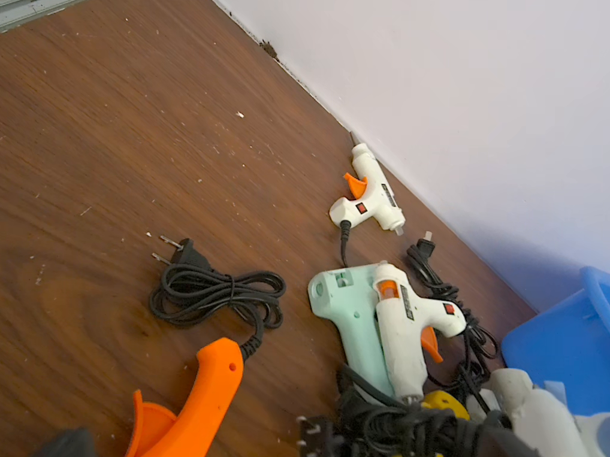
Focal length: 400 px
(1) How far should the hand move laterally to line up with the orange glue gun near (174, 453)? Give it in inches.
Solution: That's 2 inches to the left.
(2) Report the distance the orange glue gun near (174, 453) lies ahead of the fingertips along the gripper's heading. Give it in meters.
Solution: Still 0.07 meters.
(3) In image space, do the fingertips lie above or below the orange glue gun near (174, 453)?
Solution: In the photo, the fingertips are above the orange glue gun near (174, 453).
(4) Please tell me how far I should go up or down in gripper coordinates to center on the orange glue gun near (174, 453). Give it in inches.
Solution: It's 4 inches down in the gripper's frame.
